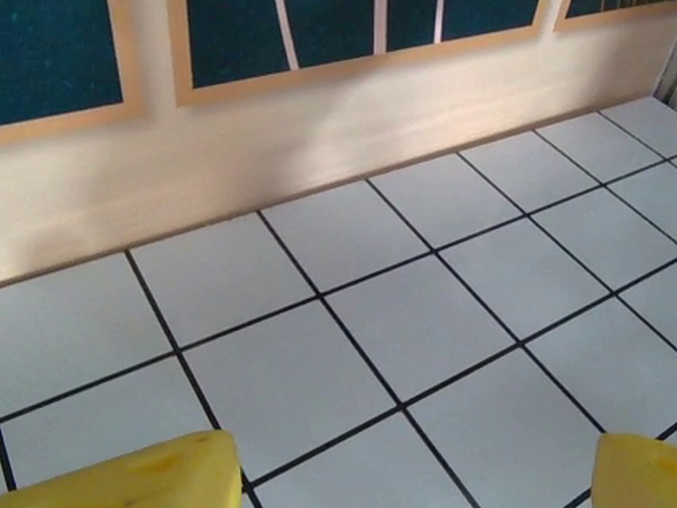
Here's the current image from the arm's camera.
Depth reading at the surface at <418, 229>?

503 mm

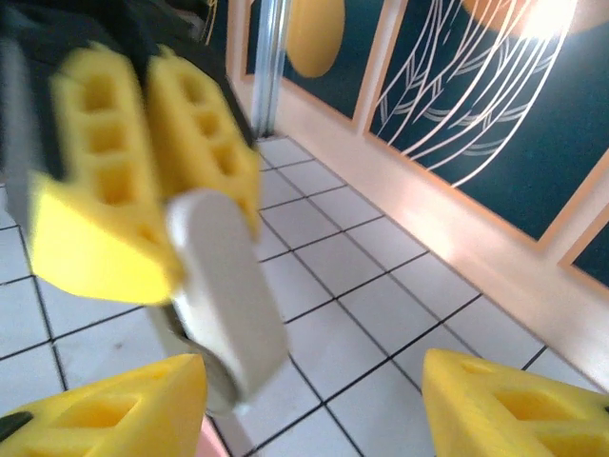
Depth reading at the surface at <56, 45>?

89 mm

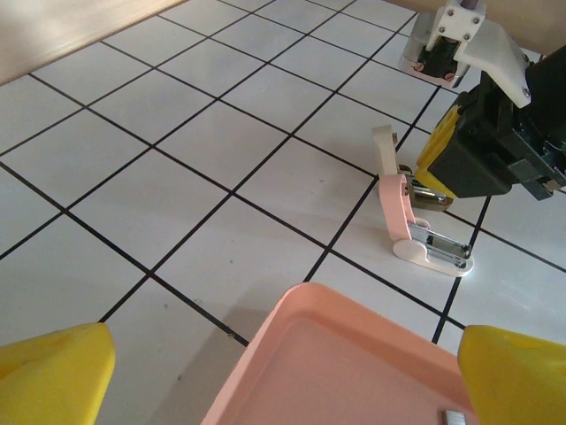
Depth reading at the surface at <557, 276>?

288 mm

